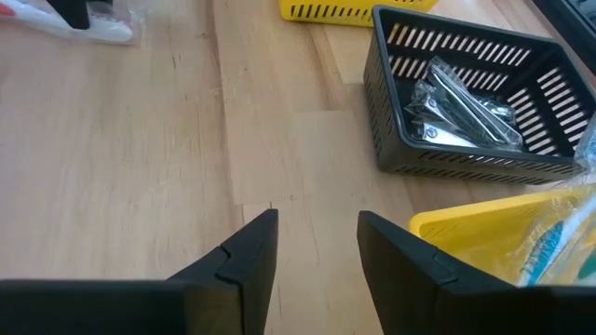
offset from gripper axis to the black bin at <514, 66>: 16 cm right / 5 cm up
the yellow bin at <479, 231> horizontal side vs hand: Right
remaining stroke from the gripper tips to the black bin at <514, 66>: 16 cm
the yellow bin at <479, 231> offset from the jaw tips along pointing direction: 4 cm
